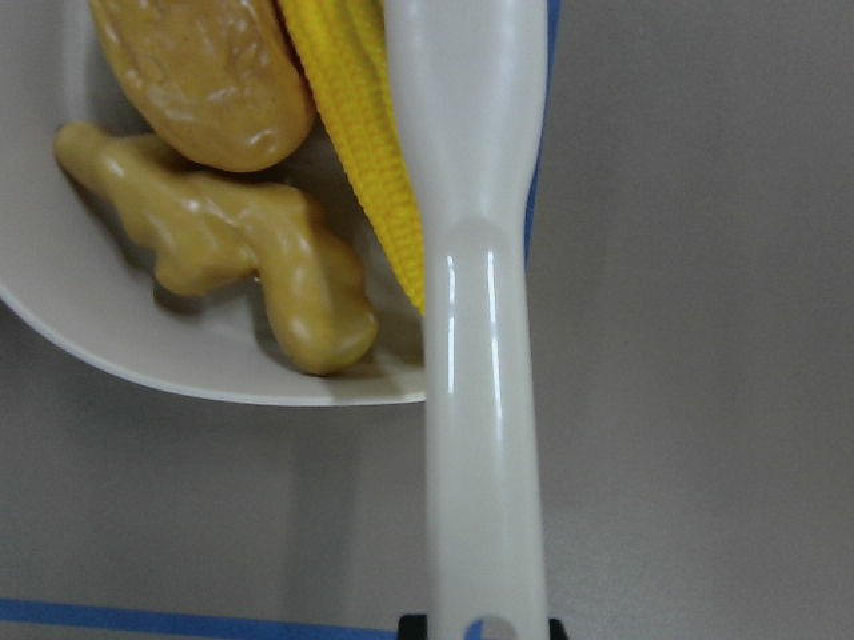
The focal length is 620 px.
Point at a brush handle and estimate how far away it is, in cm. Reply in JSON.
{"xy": [467, 60], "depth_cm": 14.4}
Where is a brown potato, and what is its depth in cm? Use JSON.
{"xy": [206, 67], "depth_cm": 19.8}
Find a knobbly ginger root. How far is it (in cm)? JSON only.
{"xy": [215, 230], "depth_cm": 21.5}
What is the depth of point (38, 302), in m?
0.19
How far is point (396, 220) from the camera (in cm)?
19.4
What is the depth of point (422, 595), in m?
0.27
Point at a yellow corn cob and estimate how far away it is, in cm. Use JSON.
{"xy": [336, 34], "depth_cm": 18.6}
